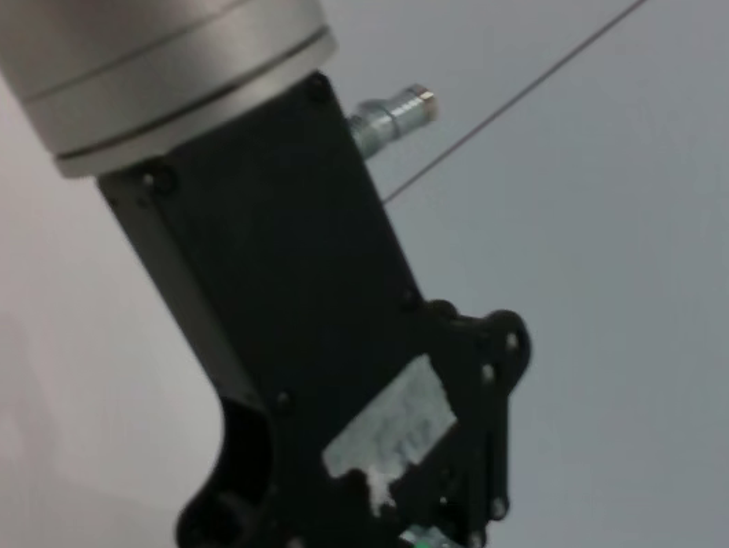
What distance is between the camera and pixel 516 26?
1.594 ft

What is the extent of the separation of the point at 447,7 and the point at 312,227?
0.406 metres

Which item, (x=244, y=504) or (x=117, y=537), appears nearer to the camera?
(x=244, y=504)

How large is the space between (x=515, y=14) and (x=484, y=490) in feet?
1.201

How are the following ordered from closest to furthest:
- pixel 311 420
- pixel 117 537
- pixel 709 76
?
pixel 311 420
pixel 117 537
pixel 709 76

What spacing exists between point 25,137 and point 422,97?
0.269 metres

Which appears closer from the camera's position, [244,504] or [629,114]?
[244,504]

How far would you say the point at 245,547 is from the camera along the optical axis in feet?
0.480

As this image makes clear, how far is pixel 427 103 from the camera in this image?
0.175 m

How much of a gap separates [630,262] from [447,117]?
0.147 m

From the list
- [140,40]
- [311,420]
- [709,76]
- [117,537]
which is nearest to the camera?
[140,40]

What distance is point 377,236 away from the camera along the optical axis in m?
0.158

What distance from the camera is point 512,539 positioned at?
1.382 ft

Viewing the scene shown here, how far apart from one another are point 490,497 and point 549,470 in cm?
24.2

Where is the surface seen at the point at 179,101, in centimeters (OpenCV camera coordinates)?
(-2.8, -2.6, 12.5)

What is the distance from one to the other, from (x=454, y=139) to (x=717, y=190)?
15.4 cm

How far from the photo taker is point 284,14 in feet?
0.428

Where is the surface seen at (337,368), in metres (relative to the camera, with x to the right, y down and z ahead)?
(-0.005, 0.018, 0.156)

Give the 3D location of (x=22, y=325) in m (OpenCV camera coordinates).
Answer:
(-0.142, 0.021, 0.350)

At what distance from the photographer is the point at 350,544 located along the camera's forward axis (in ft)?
0.525

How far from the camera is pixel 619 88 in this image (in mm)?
441

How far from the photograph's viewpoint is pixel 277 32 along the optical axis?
0.130 metres

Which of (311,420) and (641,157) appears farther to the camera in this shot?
(641,157)
